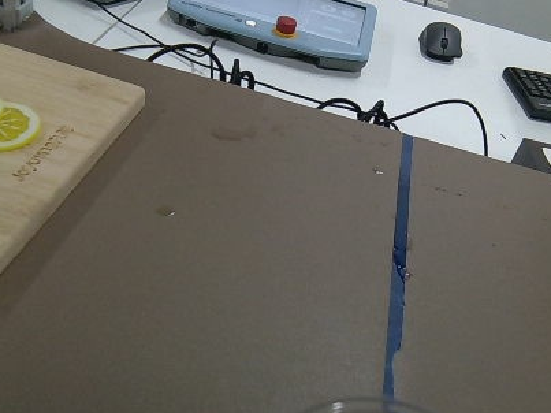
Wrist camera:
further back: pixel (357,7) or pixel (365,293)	Pixel (357,7).
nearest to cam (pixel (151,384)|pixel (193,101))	Pixel (151,384).
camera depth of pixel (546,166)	68 centimetres.
